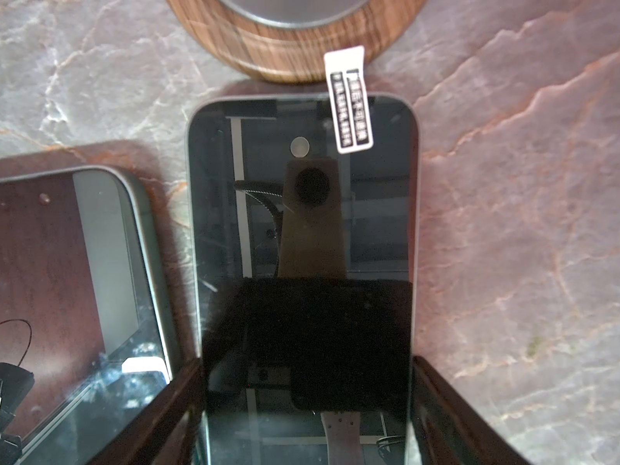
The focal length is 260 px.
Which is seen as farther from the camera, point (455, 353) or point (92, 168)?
point (455, 353)

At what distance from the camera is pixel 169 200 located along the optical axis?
0.090 metres

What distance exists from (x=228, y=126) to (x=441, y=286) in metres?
0.088

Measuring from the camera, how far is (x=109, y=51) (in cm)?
8.3

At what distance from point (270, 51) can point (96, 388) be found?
0.119 meters

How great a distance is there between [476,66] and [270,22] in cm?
6.7

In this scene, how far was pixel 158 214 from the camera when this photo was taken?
0.090 m

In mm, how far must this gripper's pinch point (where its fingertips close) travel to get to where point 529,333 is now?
85

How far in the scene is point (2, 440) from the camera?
91 mm

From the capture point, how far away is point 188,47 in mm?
83

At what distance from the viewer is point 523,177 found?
9.1cm

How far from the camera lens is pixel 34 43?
3.24 inches

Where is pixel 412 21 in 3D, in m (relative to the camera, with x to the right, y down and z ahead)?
(0.032, -0.062, 0.082)

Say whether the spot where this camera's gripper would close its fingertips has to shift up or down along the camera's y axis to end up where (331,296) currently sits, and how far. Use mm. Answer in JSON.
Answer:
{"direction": "up", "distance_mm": 29}

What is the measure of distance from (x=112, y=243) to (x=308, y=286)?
0.209 feet

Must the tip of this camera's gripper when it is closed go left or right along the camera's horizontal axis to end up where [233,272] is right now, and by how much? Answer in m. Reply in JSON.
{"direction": "left", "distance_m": 0.021}

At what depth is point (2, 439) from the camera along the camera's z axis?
9.1 cm

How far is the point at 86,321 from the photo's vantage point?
0.086 meters

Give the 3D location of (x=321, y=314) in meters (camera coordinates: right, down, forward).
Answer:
(0.003, 0.025, 0.085)

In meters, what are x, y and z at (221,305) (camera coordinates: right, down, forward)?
(-0.029, 0.022, 0.085)

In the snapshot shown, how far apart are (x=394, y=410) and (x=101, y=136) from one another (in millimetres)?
133

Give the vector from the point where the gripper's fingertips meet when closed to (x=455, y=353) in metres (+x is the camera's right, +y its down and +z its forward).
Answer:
(0.057, -0.007, 0.003)

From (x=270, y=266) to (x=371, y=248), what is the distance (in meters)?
0.032

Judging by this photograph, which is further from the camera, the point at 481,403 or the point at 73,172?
the point at 481,403
